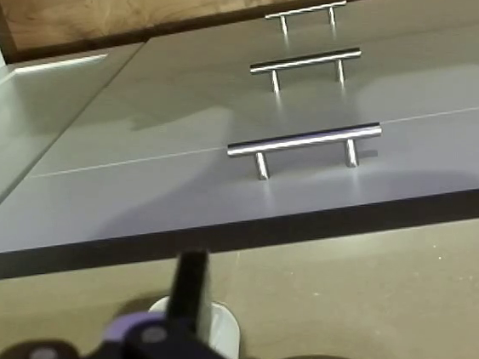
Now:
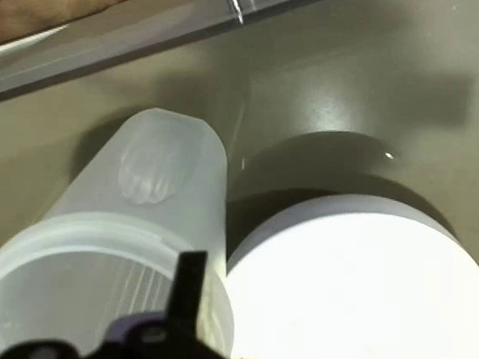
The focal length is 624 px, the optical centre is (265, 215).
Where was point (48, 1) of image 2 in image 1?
[88, 15]
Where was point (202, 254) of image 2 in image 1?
on the gripper
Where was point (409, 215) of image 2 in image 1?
out of view
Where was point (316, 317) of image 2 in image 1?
out of view
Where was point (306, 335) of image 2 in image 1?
out of view
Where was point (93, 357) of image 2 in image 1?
on the gripper
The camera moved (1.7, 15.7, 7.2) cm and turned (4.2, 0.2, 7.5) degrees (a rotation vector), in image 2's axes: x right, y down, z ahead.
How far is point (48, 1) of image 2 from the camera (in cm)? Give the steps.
Match in image 1: (88, 15)
Lens distortion: small
With the camera's turn undone = (88, 15) rotated by (-4.2, -0.2, -7.5) degrees = (68, 88)
Shift in y = 88 − 1 = 87 px
Pixels from centre = 88 − 215 = -127 px
Depth = (focal length × move down − pixels from centre × move ahead) / shift = (624 × 15.7 − (-127) × 7.2) / 87 = (9796.8 − (-914.4)) / 87 = 10711.2 / 87 = 123.1 cm
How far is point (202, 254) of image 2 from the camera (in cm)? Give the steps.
Match in image 1: it moves with the camera, so can't triangulate
Estimated depth ≈ 15.2 cm
